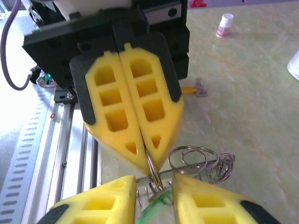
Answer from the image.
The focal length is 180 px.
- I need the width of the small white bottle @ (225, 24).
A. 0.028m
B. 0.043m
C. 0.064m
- A
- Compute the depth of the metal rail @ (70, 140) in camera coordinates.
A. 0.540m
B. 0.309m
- B
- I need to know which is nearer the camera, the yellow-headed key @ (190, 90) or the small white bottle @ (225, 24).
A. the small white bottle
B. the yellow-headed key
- B
